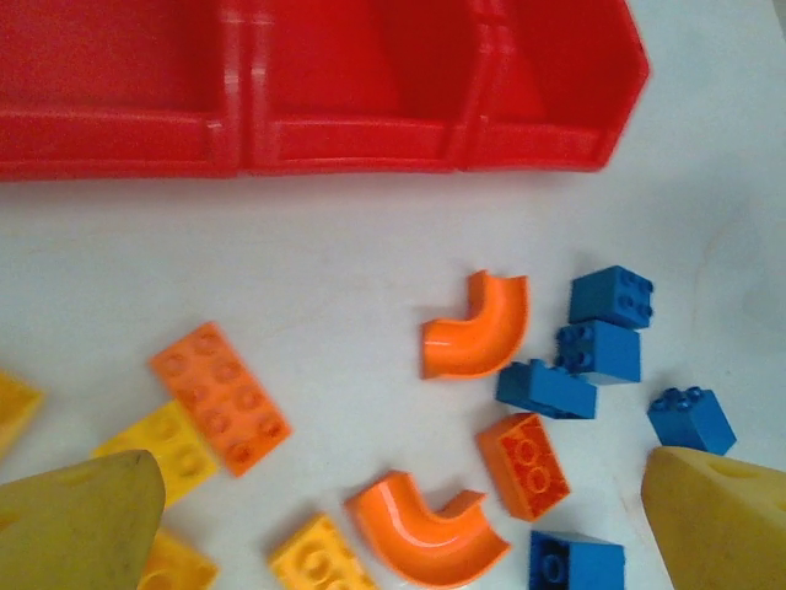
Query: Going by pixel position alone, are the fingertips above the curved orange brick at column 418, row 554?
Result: Yes.
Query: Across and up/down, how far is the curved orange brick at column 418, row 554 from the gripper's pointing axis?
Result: You'd move 1.0 centimetres to the right and 13.9 centimetres down.
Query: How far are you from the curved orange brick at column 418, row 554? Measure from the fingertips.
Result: The curved orange brick at column 418, row 554 is 16.3 centimetres away.
